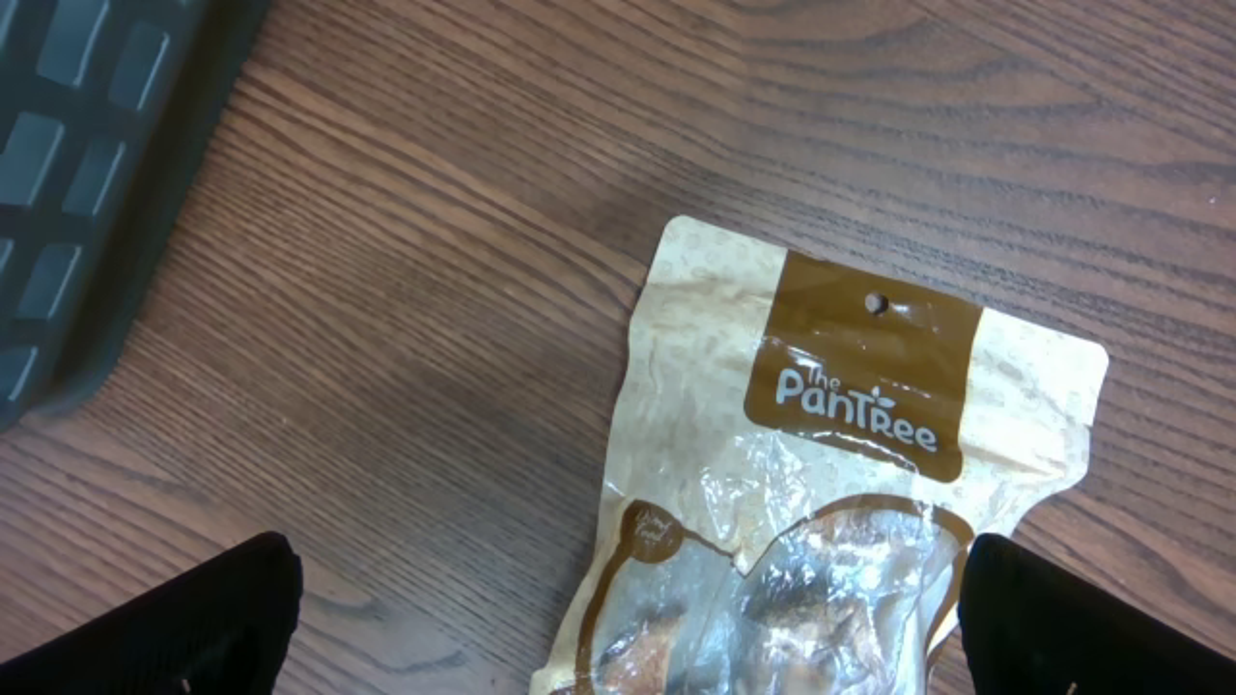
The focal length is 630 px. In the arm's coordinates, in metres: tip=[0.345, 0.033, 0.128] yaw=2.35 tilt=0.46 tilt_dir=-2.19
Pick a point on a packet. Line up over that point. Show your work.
Packet: at (856, 416)
Where the gripper would land: (646, 447)
Gap right in the picture ~ 0.068 m
Gap up in the picture ~ 0.013 m
Picture right, in the arm's axes = (cos(yaw), sin(yaw)) = (cos(2.35), sin(2.35)) = (-0.703, 0.711)
Picture up, in the arm's axes = (-sin(yaw), cos(yaw)) = (-0.711, -0.703)
Move = gap right * picture right + gap up * picture up = 0.068 * (-0.703, 0.711) + 0.013 * (-0.711, -0.703) = (-0.057, 0.039) m
Goal = tip + move = (0.345, 0.033) + (-0.057, 0.039) = (0.288, 0.072) m
Length of the move = sqrt((-0.057)**2 + 0.039**2) = 0.069 m
Lined up already (within 0.02 m)? 0.069 >= 0.02, so no
